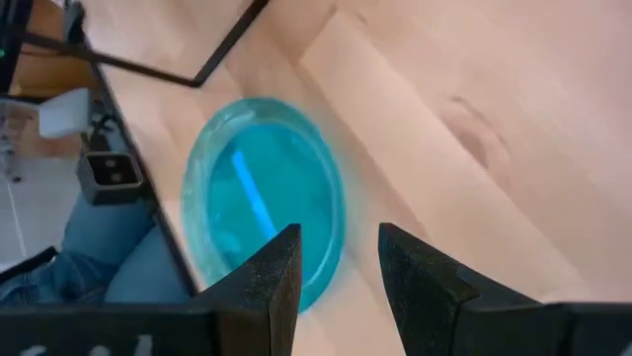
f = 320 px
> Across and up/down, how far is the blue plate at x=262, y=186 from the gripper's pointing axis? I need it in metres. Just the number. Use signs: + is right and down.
(-0.049, 0.033)
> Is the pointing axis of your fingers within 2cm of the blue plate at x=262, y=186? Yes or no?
no
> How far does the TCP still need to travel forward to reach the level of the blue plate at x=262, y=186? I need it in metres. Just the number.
0.126
